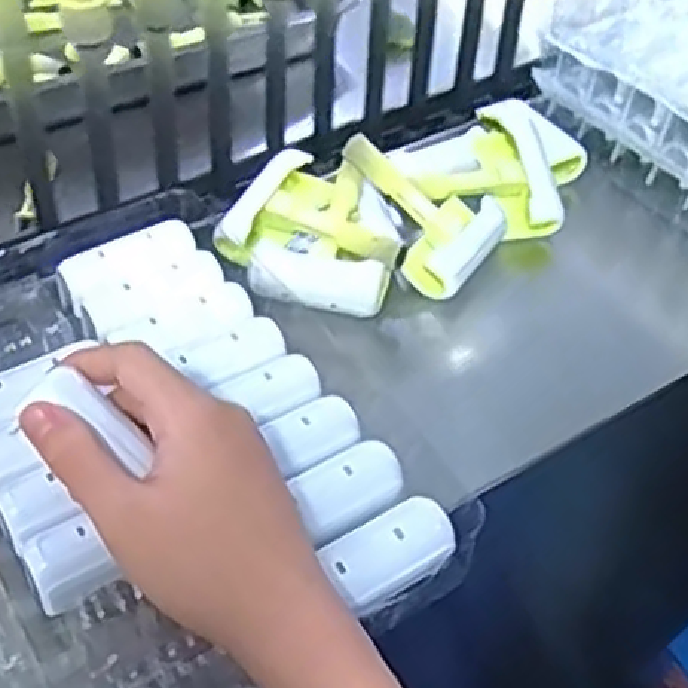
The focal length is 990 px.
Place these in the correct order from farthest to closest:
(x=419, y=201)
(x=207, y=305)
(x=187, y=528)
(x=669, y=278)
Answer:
(x=669, y=278)
(x=419, y=201)
(x=207, y=305)
(x=187, y=528)

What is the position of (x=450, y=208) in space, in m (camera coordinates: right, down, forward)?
(0.067, -0.085, 0.618)

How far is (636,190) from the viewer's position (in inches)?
25.61

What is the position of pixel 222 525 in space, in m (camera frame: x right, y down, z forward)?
(-0.044, 0.064, 0.356)

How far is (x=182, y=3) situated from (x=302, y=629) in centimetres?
32.7

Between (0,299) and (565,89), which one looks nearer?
(0,299)

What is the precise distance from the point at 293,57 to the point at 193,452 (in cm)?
47.4

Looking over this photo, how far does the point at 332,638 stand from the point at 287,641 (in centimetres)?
1.5

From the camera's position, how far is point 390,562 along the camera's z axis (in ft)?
1.333

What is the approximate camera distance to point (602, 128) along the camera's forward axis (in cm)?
66.1

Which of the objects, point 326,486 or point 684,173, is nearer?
point 326,486

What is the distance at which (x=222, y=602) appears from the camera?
0.352 meters

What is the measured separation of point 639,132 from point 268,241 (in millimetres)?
261

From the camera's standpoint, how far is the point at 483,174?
0.612m

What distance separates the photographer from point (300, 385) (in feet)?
1.531

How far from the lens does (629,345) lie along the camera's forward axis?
675 mm

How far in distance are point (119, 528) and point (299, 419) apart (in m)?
0.115

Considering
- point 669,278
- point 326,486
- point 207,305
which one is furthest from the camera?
point 669,278

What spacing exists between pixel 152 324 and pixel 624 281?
34.0 centimetres

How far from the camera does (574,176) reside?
0.659 meters

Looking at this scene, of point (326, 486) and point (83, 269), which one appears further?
point (83, 269)

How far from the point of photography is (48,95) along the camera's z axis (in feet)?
2.109

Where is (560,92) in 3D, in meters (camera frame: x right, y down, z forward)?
(0.151, -0.175, 0.686)
